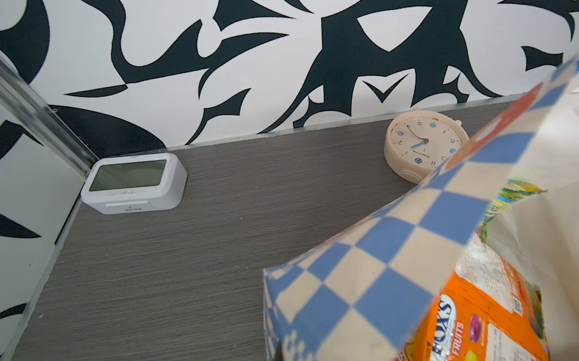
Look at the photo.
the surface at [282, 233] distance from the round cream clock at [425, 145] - 25.9 centimeters
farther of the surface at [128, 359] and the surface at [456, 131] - the surface at [456, 131]
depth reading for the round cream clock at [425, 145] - 40.7 centimeters
